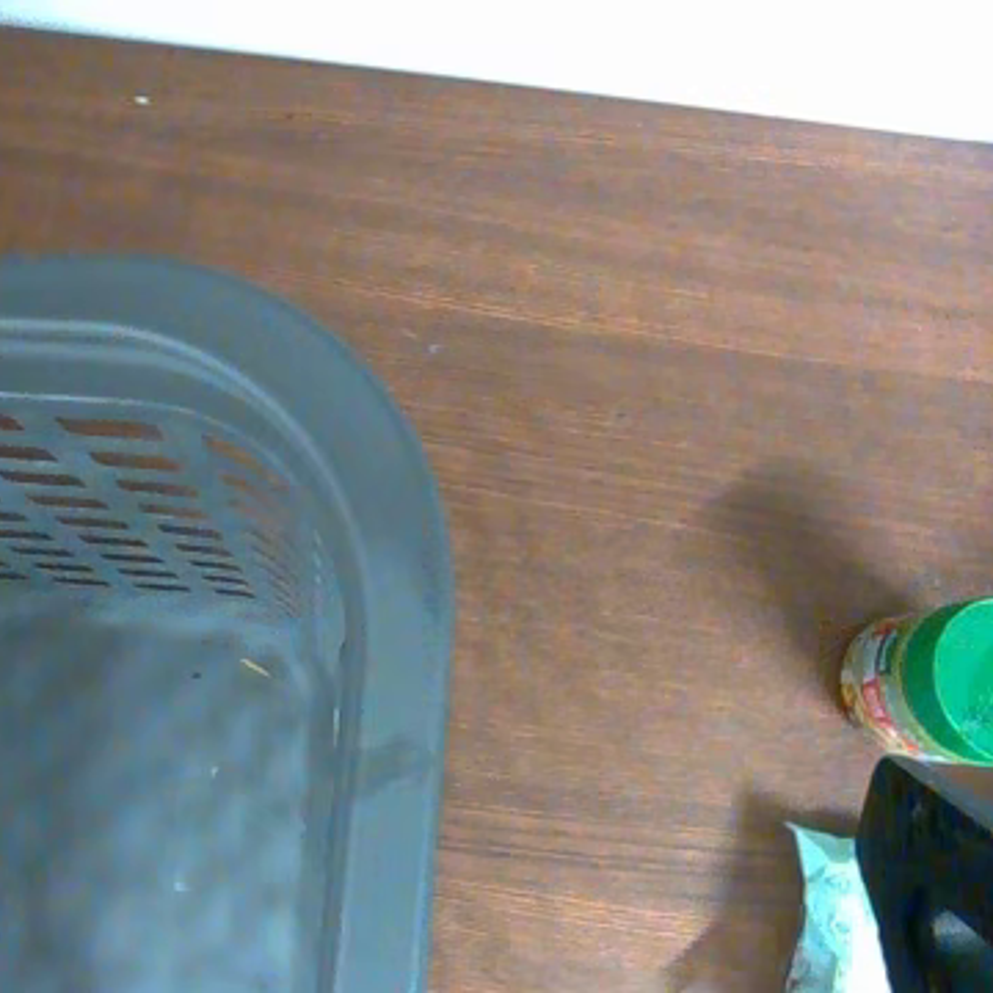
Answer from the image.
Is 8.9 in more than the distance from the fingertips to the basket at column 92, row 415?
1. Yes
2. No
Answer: 1.
